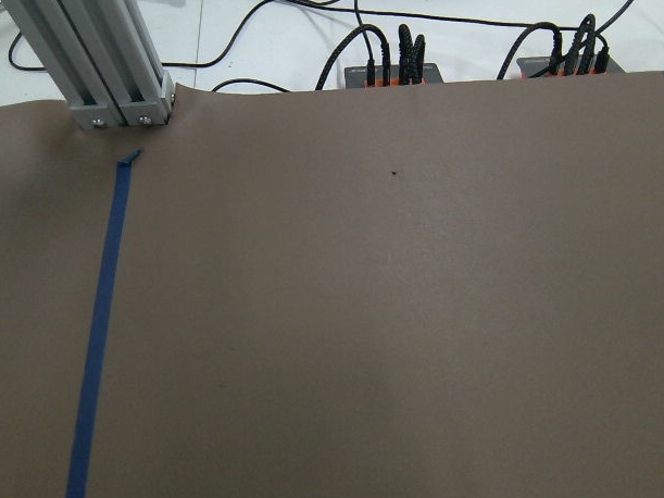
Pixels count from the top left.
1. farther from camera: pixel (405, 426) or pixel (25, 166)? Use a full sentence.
Between pixel (405, 426) and pixel (25, 166), the object deeper in the scene is pixel (25, 166).
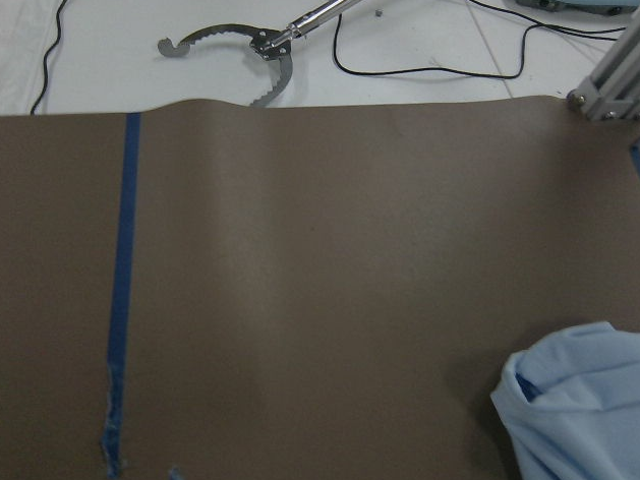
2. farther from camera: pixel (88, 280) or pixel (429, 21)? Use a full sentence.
Between pixel (88, 280) and pixel (429, 21), the object deeper in the scene is pixel (429, 21).
